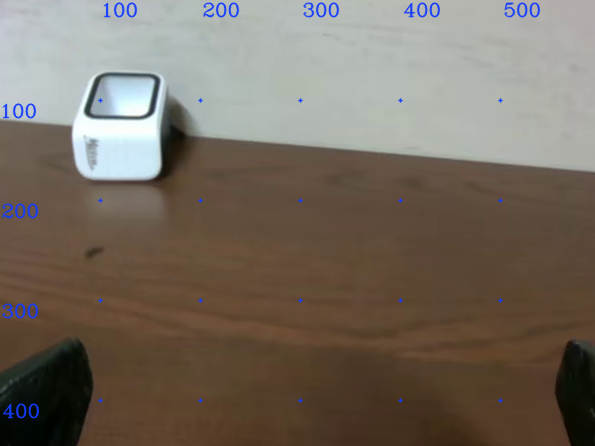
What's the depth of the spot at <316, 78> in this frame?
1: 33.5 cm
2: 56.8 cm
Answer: 2
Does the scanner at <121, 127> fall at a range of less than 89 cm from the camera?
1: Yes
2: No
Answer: 1
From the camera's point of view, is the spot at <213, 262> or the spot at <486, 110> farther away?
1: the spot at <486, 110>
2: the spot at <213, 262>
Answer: 1
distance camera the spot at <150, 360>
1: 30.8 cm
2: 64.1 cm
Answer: 1
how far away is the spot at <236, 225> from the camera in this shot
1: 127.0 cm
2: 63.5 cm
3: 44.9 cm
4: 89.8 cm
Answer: 3
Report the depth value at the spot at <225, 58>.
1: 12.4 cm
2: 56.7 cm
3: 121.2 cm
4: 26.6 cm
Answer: 2
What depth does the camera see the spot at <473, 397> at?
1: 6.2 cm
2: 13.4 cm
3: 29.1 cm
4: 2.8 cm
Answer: 3
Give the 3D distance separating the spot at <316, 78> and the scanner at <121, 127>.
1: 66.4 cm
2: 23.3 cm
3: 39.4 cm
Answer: 2
